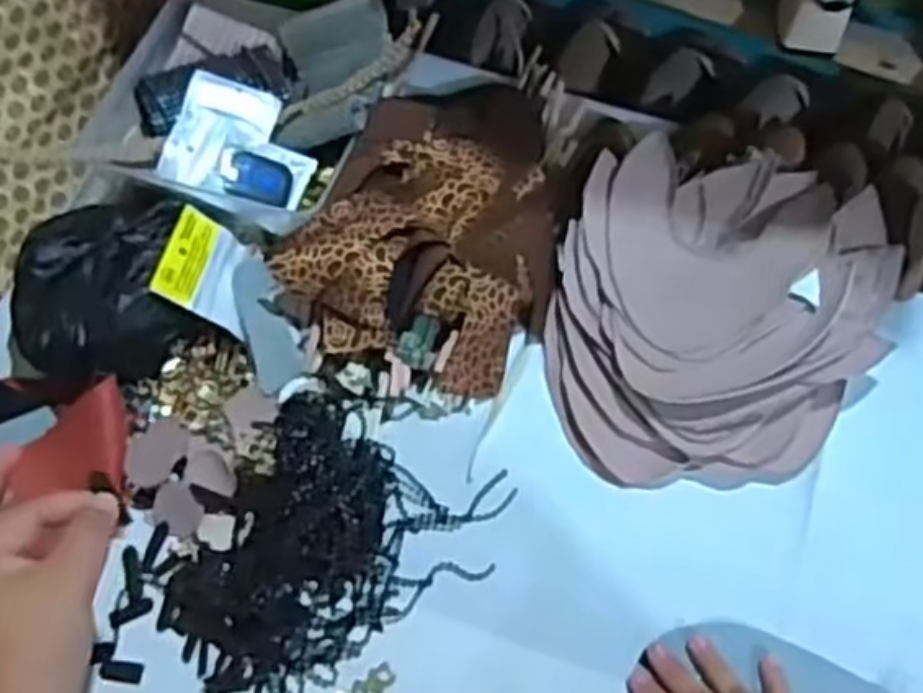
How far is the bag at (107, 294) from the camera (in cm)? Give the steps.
Opposite edges: (127, 189), (126, 383)
Real size ≈ 13.8 cm
Apparent size = √((127 - 126)² + (383 - 189)²) = 194 px
Focal length ≈ 1020 px
Depth = focal length · real size / apparent size = 1020 · 13.8 / 194 = 72.6 cm
